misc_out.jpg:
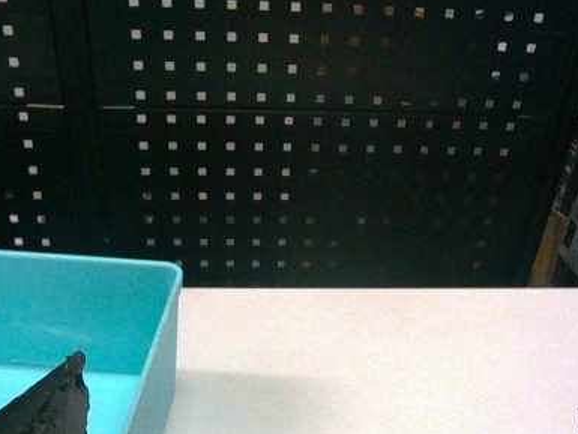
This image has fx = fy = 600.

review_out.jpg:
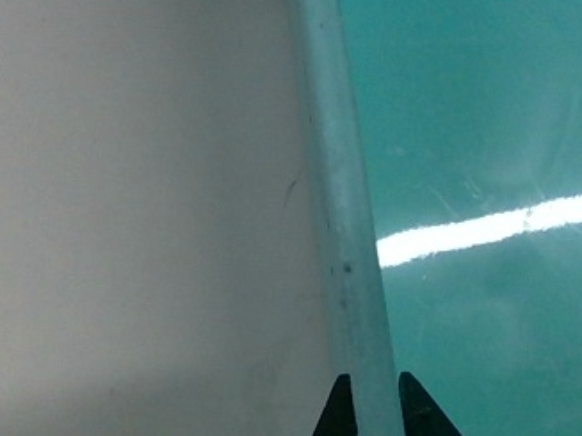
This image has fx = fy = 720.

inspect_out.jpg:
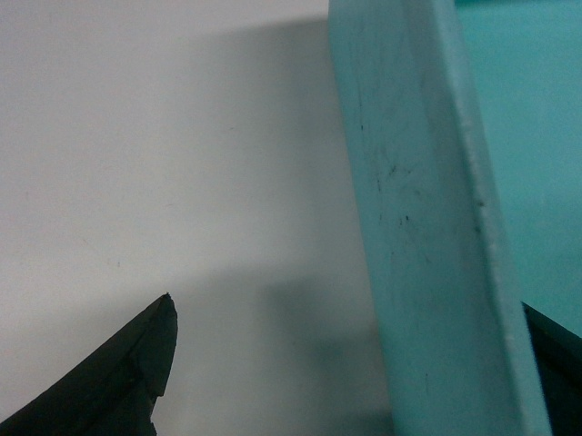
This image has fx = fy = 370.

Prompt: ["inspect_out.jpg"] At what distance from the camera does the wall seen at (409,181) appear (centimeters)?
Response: 7.4 cm.

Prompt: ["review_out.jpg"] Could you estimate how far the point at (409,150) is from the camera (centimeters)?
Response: 16.4 cm.

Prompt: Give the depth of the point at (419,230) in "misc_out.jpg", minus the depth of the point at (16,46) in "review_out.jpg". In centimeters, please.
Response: 70.1 cm.

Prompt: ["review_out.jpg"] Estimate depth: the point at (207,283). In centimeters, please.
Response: 16.9 cm.

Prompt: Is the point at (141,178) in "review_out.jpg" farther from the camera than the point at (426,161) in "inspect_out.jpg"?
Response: Yes.

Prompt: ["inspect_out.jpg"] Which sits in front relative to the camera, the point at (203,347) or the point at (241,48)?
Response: The point at (203,347).

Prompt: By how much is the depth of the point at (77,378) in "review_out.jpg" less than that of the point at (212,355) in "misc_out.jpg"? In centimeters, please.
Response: 31.0 cm.

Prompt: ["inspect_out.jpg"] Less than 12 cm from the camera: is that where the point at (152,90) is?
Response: No.

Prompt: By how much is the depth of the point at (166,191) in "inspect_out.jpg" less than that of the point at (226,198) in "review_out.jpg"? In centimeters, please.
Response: 2.7 cm.

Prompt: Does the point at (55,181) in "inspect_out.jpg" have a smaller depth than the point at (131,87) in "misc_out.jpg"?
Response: Yes.

